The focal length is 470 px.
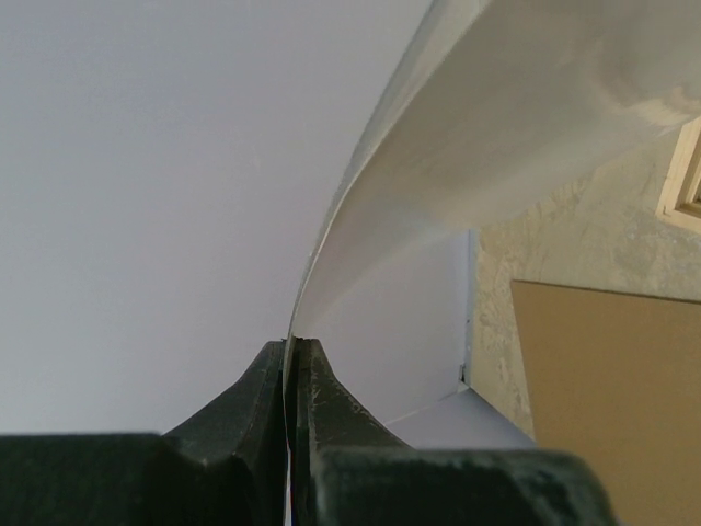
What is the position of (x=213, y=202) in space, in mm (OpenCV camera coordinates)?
(-162, -71, 543)

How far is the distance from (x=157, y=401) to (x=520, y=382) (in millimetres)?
520

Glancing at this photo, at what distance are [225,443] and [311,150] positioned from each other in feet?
1.756

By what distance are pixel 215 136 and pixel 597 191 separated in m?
0.419

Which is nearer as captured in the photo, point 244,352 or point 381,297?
point 244,352

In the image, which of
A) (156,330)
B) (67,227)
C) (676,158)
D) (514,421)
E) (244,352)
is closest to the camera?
(676,158)

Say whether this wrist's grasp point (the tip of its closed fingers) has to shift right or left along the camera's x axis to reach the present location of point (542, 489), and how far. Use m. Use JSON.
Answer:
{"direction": "right", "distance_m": 0.031}

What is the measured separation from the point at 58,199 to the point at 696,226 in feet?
2.010

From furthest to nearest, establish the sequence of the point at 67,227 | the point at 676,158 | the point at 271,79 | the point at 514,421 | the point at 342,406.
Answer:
the point at 514,421 → the point at 271,79 → the point at 67,227 → the point at 676,158 → the point at 342,406

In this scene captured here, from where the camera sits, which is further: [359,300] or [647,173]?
[359,300]

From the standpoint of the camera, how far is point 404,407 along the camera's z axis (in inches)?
32.88

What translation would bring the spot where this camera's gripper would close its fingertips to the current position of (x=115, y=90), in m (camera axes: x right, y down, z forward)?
(-0.218, -0.200, 0.309)

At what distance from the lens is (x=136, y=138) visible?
0.481 meters

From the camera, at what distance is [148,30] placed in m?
0.451

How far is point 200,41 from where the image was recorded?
477 mm

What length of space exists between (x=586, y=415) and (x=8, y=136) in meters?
0.726

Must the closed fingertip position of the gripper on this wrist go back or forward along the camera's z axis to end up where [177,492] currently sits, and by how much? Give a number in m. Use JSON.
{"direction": "back", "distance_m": 0.108}

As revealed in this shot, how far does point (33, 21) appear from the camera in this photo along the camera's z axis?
406mm

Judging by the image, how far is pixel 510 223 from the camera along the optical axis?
64.5cm

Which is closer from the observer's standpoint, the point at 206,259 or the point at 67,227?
the point at 67,227

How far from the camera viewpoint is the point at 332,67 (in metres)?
0.552

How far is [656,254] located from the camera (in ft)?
1.564

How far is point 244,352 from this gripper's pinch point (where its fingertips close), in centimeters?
51.4

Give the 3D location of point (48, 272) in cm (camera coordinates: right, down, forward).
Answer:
(-32.6, 1.0, 48.4)

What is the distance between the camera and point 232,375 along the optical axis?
0.641 metres

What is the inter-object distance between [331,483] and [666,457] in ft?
2.077

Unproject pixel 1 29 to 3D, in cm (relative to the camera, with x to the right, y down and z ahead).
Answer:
(-31.1, -20.9, 39.7)
